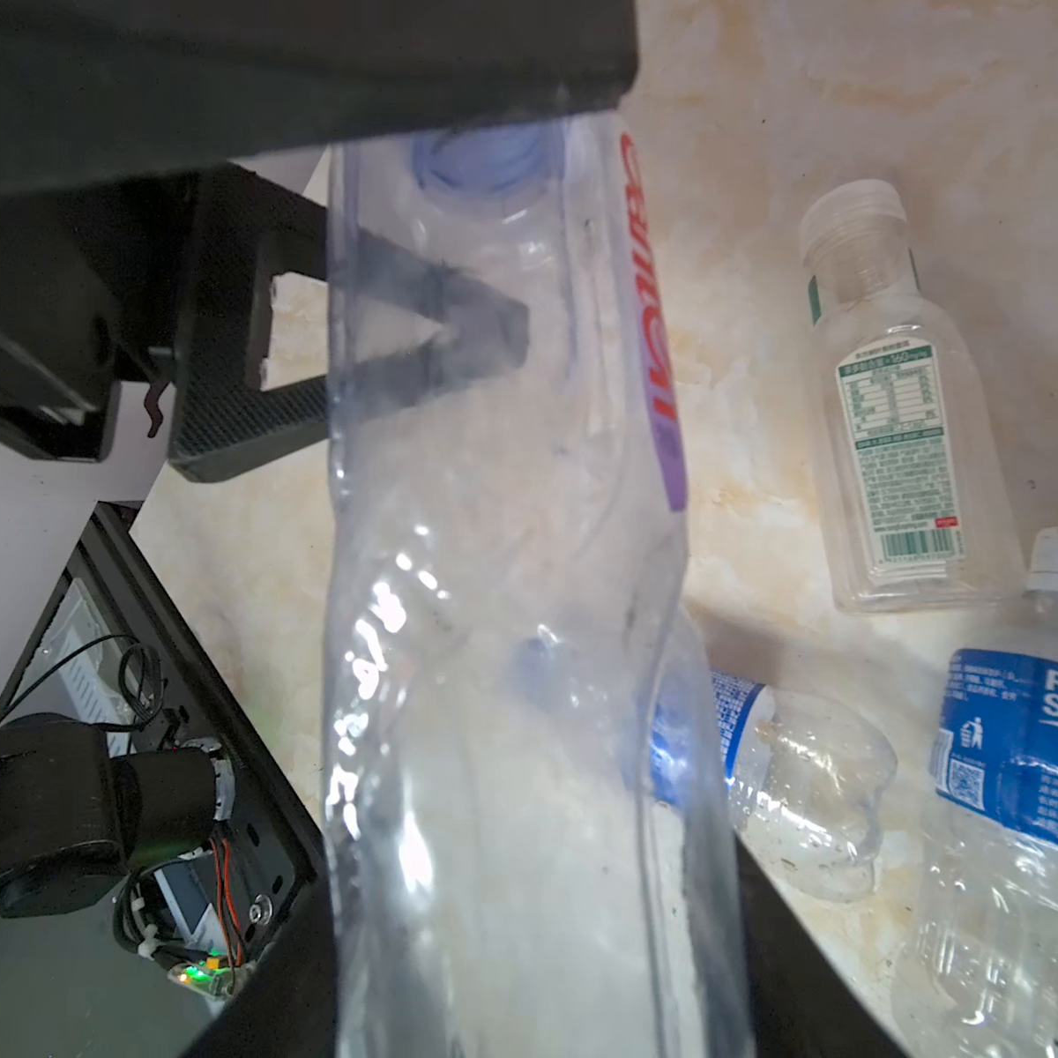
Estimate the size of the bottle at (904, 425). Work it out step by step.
Real size ≈ 16.2 cm
Opposite edges: (869, 180), (931, 606)
Apparent size = √((931 − 869)² + (606 − 180)²) = 430 px
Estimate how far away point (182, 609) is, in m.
0.48
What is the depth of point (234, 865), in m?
0.39
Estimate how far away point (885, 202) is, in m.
0.24
